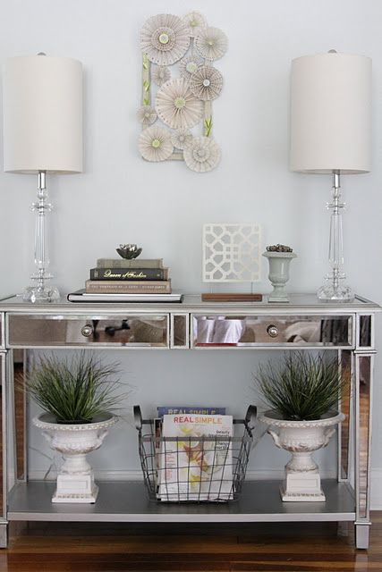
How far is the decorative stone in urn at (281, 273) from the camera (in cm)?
277.0
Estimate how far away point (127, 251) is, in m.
2.867
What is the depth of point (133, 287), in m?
2.734
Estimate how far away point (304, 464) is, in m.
2.824
